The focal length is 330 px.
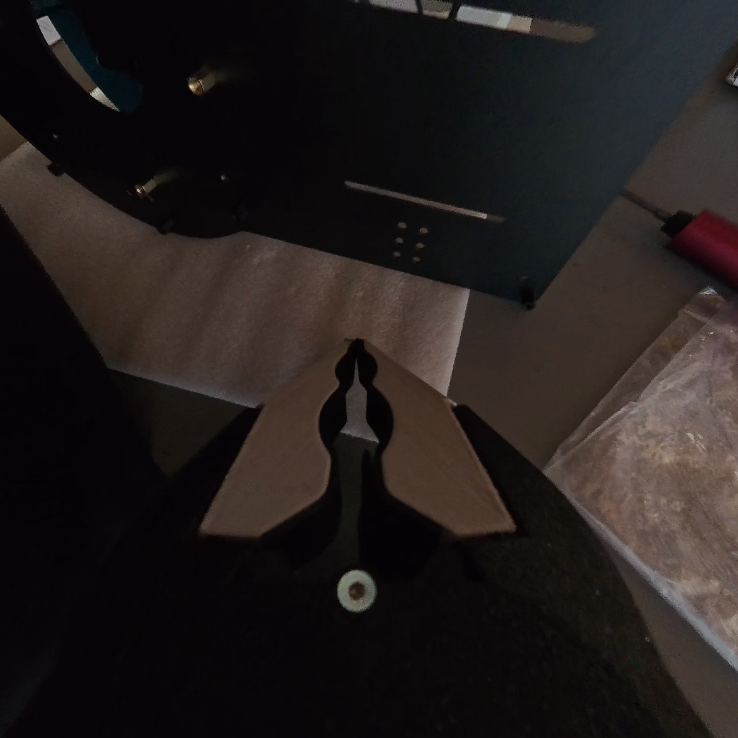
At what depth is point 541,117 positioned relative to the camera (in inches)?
4.31

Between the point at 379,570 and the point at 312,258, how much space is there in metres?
0.153

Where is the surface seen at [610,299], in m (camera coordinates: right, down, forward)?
(0.117, -0.034, 0.167)

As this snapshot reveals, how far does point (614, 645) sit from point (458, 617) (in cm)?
2.3

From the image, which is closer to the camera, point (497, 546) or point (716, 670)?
point (497, 546)

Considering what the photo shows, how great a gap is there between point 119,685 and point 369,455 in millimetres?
111

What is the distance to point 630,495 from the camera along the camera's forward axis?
13.5 centimetres

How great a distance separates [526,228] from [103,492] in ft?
0.652

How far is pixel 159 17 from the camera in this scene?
0.374 ft

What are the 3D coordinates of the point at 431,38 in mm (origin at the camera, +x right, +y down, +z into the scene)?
(18, -97, 101)

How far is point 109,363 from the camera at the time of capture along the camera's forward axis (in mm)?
168

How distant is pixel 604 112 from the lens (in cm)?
10.4

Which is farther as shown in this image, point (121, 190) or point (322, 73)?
point (121, 190)

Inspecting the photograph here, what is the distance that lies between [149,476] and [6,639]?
6.1 centimetres

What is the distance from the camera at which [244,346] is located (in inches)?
6.55

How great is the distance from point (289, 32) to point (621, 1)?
3.62 inches

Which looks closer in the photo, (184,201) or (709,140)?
(184,201)

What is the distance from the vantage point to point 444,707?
0.131ft

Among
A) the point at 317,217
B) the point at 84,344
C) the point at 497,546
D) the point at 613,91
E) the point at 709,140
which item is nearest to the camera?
the point at 497,546

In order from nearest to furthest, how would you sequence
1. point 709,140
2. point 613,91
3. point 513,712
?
1. point 513,712
2. point 613,91
3. point 709,140

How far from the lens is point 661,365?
15.4 cm

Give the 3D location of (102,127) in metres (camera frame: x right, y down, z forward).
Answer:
(-0.123, -0.111, 0.153)

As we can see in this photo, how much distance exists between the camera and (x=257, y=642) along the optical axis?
4.5cm
